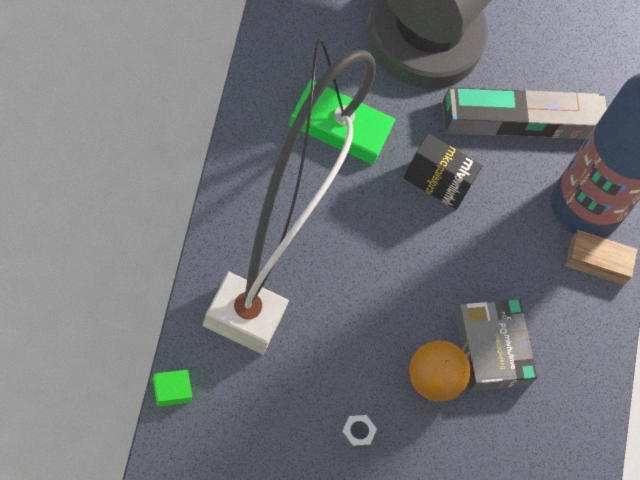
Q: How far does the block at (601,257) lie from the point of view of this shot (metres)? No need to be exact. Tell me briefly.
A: Somewhere near 1.8 m.
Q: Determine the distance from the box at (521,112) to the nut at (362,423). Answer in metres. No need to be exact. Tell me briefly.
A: approx 0.4 m
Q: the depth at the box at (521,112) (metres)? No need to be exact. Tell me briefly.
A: Maybe 1.8 m.
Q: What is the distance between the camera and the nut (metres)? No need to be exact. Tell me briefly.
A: Around 1.7 m.
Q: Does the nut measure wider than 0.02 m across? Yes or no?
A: yes
